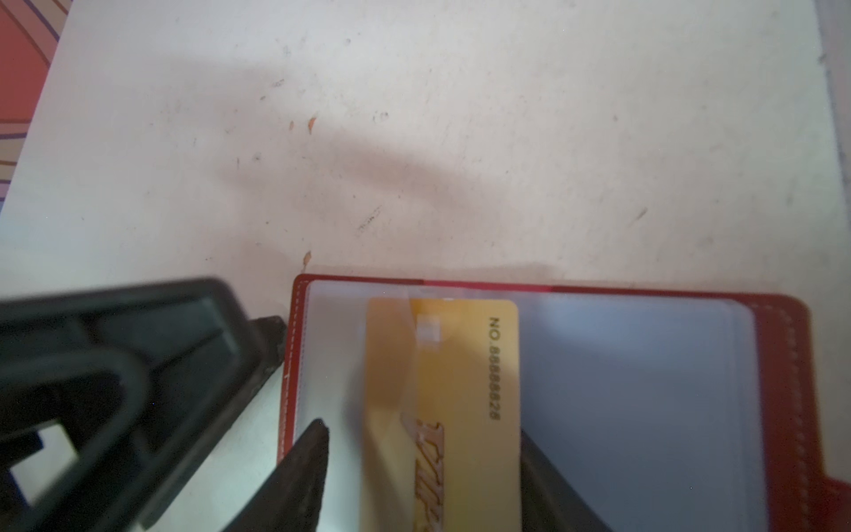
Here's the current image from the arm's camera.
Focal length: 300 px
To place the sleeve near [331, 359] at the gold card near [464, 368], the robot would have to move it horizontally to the right in the image.
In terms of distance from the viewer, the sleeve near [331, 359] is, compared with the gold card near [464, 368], farther.
